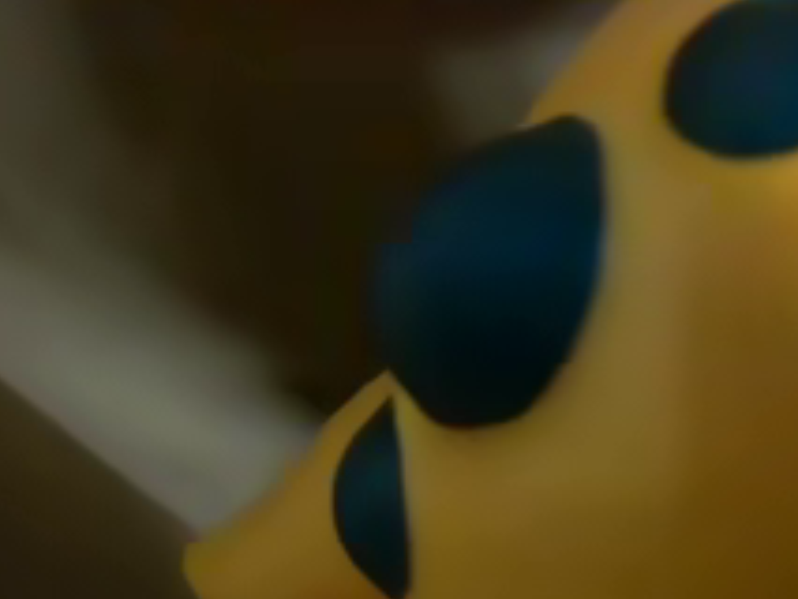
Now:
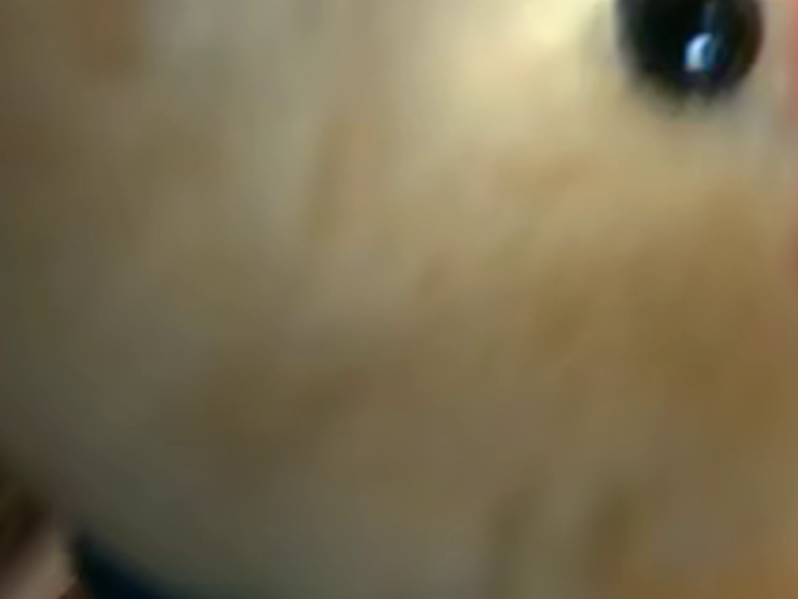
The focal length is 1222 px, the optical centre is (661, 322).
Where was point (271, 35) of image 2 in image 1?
out of view
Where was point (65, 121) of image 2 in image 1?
out of view
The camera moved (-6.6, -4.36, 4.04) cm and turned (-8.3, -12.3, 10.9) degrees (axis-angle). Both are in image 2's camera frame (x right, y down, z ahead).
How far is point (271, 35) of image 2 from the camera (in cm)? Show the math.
Match in image 1: out of view, so can't triangulate
Estimated depth ≈ 6.3 cm
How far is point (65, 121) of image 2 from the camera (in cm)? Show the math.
Match in image 1: out of view, so can't triangulate
Estimated depth ≈ 6.4 cm
